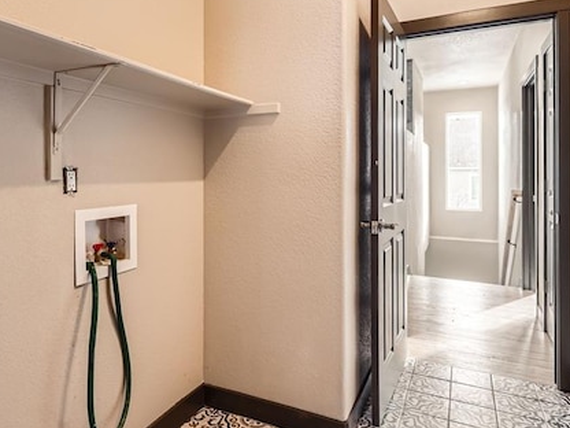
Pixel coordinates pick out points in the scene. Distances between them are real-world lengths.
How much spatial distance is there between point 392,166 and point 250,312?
3.51 feet

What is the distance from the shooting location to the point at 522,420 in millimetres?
2269

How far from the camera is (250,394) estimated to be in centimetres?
212

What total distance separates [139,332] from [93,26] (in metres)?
1.23

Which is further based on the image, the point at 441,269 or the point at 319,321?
the point at 441,269

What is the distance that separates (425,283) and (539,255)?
134cm

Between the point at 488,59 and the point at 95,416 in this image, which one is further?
the point at 488,59

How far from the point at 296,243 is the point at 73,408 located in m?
1.10

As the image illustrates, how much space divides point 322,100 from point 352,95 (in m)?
0.20

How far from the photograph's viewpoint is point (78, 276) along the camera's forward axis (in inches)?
56.4

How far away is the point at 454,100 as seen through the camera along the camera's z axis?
299 inches

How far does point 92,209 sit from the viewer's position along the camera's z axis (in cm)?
147

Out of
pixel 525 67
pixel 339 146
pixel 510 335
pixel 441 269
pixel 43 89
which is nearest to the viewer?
pixel 43 89

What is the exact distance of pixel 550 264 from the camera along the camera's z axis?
3.40 m

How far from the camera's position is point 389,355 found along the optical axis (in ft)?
7.58

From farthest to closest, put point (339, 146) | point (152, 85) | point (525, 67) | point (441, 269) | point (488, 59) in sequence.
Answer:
point (441, 269), point (488, 59), point (525, 67), point (339, 146), point (152, 85)

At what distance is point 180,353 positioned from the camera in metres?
2.02

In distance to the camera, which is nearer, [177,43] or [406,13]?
[177,43]

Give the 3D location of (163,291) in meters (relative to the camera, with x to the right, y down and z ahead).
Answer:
(-0.56, 0.35, 1.88)

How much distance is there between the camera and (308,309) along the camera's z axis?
1966 millimetres

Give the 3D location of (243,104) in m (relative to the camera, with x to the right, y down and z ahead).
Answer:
(-0.21, -0.53, 1.97)

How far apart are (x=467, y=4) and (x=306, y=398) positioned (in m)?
2.41

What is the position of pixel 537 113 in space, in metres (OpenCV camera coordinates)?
(2.11, -0.86, 3.64)
